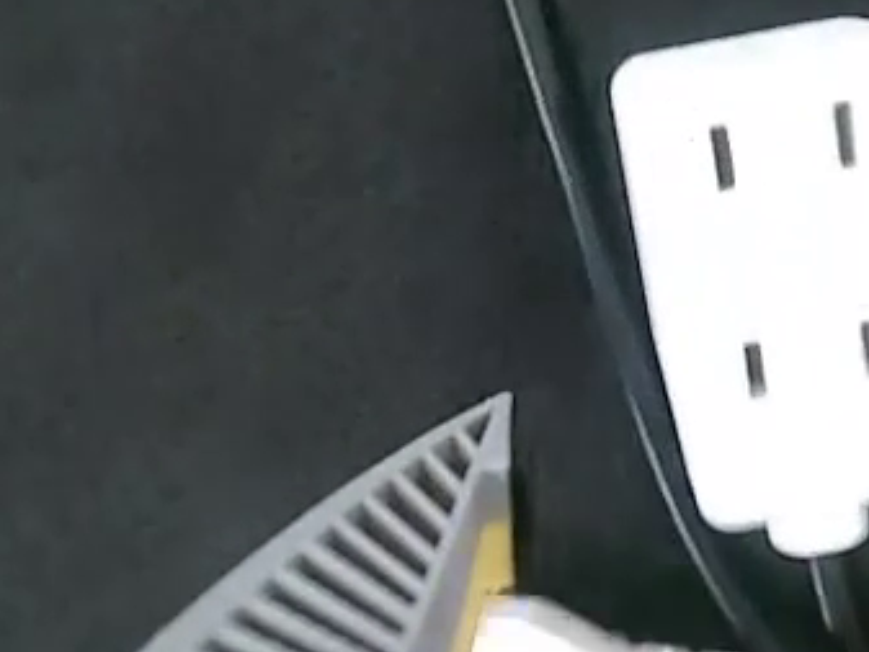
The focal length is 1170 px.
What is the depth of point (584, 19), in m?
0.138
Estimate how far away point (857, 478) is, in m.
0.124
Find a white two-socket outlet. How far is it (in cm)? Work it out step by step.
Location: (780, 148)
Opposite edges: (762, 32), (841, 550)
Apparent span = sqrt((841 - 762)^2 + (550 - 32)^2) = 524 px
Actual span ≈ 5.6 cm
Depth = focal length * actual span / apparent span = 1170 * 5.6 / 524 = 12.5 cm
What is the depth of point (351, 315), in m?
0.142
